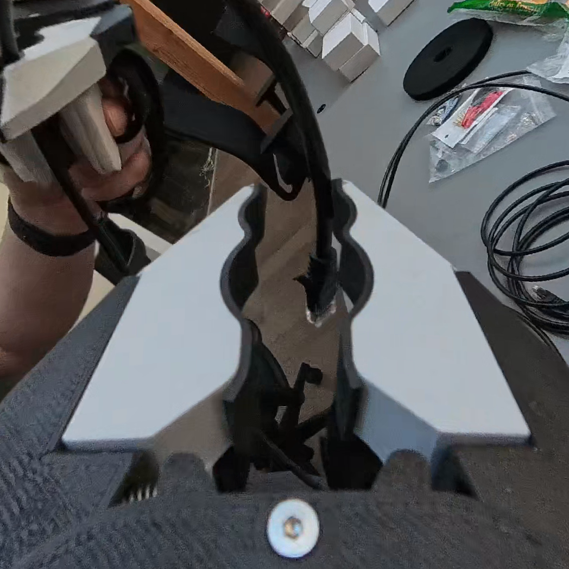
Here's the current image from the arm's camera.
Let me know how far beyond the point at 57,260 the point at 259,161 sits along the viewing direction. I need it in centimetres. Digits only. 130.1
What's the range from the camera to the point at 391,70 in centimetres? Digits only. 98.0
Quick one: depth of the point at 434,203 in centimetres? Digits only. 64.8
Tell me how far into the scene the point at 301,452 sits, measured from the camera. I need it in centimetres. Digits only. 151.7
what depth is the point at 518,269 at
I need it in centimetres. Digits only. 48.9
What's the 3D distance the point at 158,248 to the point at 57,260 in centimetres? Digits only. 300.5
